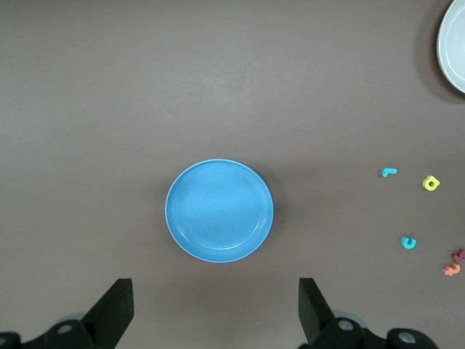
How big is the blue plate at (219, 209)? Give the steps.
Actual size ≈ 19.7 cm
Edges: (165, 210), (272, 210)
Apparent size = 272 - 165 = 107 px
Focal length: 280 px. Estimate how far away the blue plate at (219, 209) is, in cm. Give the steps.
Distance from the camera = focal length * actual size / apparent size = 280 * 19.7 / 107 = 51.6 cm
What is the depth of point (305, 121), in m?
0.509
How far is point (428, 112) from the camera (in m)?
0.507
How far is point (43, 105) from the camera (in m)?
0.502
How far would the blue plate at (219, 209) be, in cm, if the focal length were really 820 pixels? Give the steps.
Distance from the camera = focal length * actual size / apparent size = 820 * 19.7 / 107 = 151.0 cm
